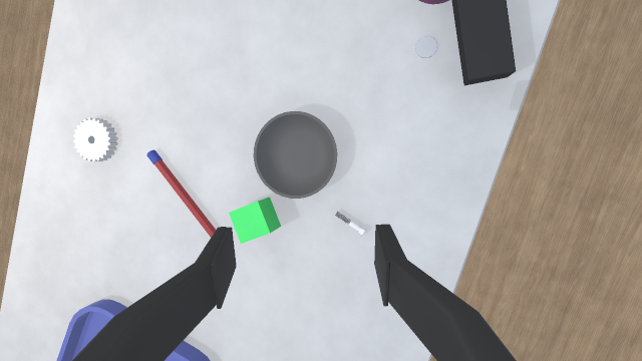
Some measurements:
Need depth of the box near x=484, y=40 from the camera. -> Roughly 333 millimetres
Compare the depth of the gear near x=95, y=139 and the block near x=255, y=220. Which is farther? -> The gear
Estimate the distance between the camera and the bowl near x=295, y=154. -> Roughly 409 millimetres
